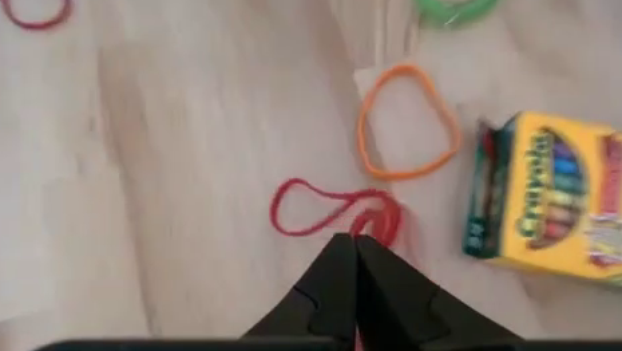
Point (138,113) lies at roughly 24.5 cm from the camera.
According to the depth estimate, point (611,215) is 18.9 cm from the camera.
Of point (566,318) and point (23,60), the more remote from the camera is point (23,60).
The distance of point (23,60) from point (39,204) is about 9.0 cm.
